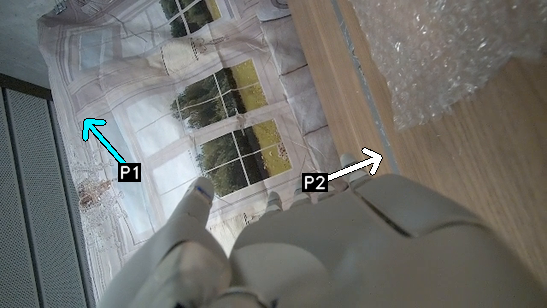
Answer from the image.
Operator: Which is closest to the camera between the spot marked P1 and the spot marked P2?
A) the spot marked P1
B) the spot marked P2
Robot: B) the spot marked P2
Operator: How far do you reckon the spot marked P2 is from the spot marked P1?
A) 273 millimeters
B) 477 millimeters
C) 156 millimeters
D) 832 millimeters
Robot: D) 832 millimeters
